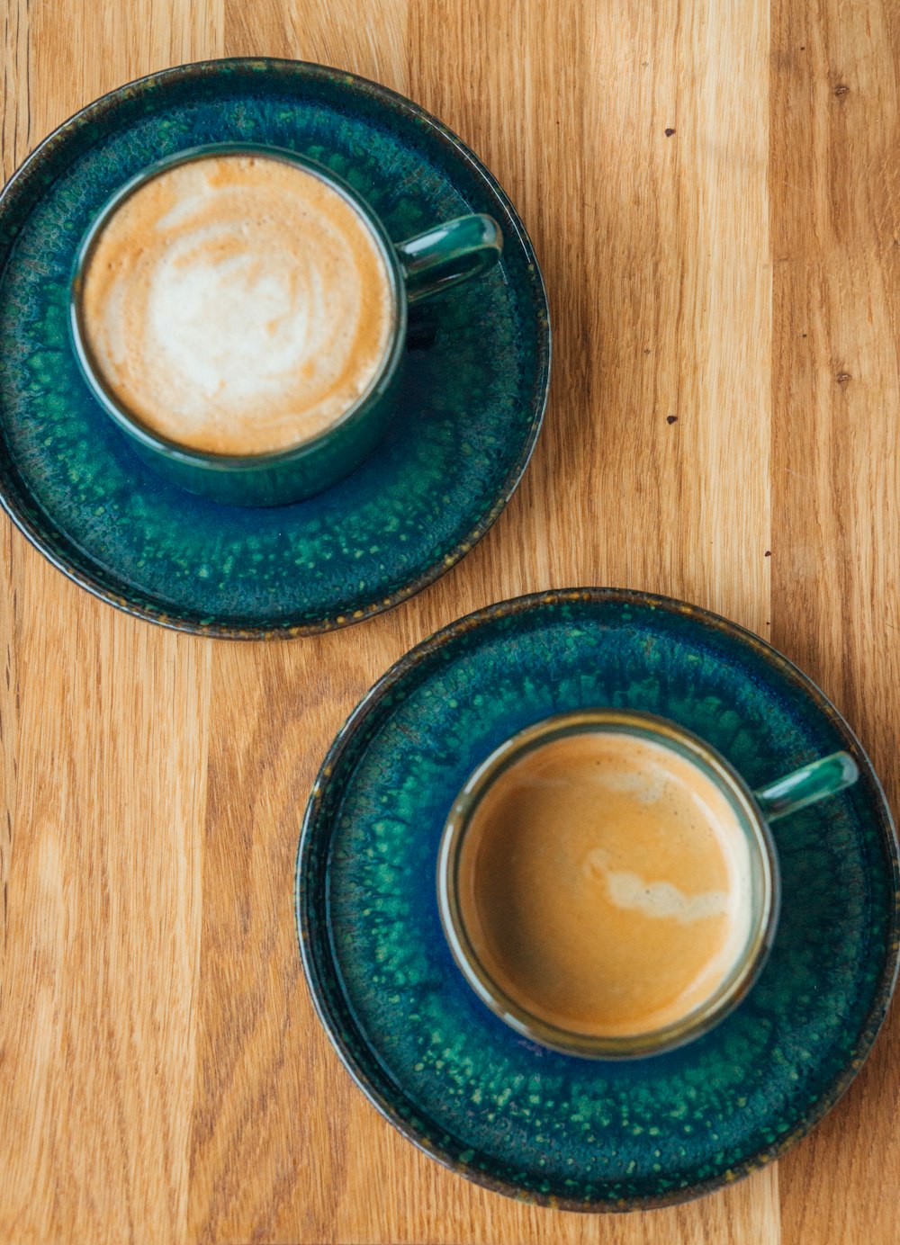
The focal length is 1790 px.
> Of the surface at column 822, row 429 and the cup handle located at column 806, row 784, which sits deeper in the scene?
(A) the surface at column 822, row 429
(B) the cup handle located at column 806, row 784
A
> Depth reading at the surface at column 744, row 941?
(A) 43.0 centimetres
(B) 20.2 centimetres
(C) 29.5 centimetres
A
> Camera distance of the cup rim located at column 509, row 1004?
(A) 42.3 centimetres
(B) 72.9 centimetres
A
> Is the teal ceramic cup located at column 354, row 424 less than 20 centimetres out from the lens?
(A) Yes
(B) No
B
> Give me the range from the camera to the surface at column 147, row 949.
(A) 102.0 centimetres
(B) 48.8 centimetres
B
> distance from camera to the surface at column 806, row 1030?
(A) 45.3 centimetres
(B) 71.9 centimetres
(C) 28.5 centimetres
A
